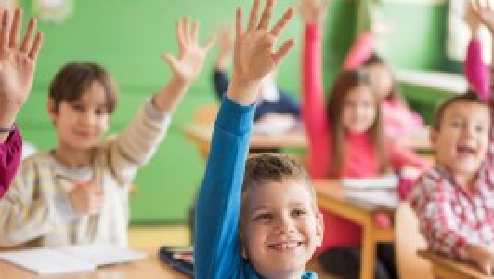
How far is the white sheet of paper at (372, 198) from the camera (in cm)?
471.5
